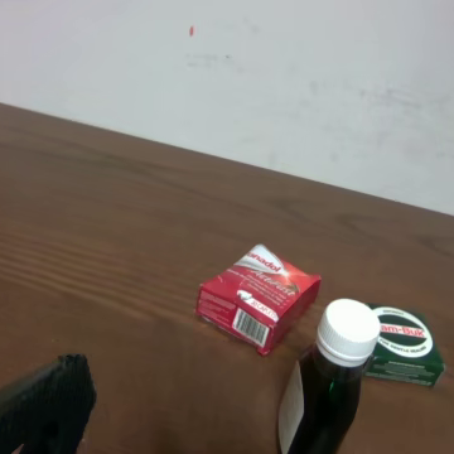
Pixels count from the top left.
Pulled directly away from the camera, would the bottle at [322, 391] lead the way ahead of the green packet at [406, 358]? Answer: no
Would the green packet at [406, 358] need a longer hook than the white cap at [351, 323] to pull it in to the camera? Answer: yes
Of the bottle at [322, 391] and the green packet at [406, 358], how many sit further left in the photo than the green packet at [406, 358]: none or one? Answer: one
